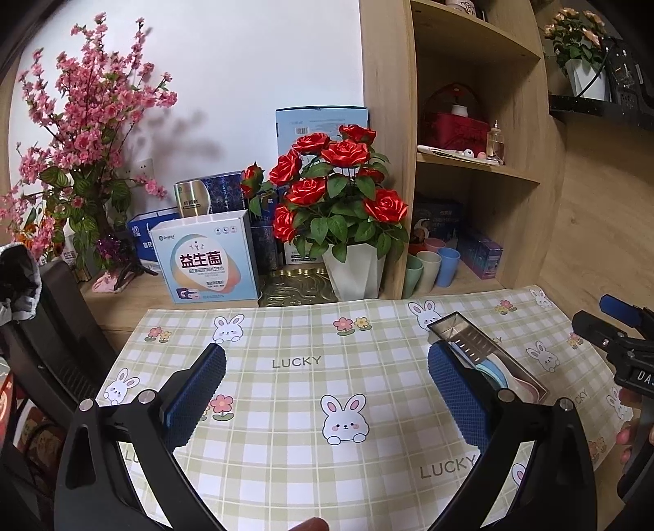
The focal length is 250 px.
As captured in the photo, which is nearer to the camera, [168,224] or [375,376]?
[375,376]

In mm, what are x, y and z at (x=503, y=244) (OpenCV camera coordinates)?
(585, -90, 673)

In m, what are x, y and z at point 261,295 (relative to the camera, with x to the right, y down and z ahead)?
(-0.178, 0.068, 0.689)

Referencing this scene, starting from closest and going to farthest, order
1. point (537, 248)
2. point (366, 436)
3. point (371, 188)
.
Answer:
point (366, 436)
point (371, 188)
point (537, 248)

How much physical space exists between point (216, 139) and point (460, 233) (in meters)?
0.929

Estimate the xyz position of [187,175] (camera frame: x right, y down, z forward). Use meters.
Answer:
(-0.487, -0.342, 0.750)

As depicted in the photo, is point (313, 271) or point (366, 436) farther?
point (313, 271)

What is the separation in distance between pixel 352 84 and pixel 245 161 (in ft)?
1.427

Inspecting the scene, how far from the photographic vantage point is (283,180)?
17.31 inches

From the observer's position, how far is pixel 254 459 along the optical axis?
0.922 ft

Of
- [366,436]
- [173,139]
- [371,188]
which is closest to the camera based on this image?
[366,436]

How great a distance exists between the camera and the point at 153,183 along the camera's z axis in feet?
2.113

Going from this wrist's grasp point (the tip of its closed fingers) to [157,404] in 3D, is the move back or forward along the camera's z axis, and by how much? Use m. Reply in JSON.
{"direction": "back", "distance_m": 0.070}

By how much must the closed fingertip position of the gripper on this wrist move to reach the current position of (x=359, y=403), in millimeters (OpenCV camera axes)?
(56, 183, 243)

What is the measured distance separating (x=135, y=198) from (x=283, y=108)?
669 mm

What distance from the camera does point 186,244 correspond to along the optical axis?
577 millimetres

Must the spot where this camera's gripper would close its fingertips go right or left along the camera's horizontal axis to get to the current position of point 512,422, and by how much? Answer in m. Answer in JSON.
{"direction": "right", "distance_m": 0.057}

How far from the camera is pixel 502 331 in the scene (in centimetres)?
48.7

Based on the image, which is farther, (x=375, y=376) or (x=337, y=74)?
(x=337, y=74)

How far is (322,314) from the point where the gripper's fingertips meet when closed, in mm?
453

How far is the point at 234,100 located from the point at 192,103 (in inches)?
6.22

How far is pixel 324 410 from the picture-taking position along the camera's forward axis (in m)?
0.364

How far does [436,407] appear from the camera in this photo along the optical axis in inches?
13.73

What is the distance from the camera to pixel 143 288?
0.734 meters

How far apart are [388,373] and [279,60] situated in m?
0.910

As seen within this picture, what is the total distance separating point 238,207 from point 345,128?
36.9 cm

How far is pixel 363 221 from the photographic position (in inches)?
18.37
